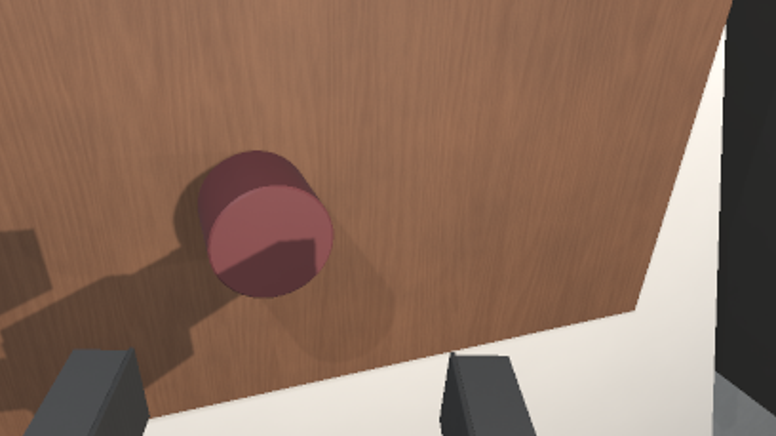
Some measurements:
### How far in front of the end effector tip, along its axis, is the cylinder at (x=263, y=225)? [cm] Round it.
8 cm

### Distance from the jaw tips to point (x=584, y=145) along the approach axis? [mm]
173 mm

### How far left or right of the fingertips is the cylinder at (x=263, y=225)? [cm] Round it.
left by 2 cm

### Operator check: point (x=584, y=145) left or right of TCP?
right

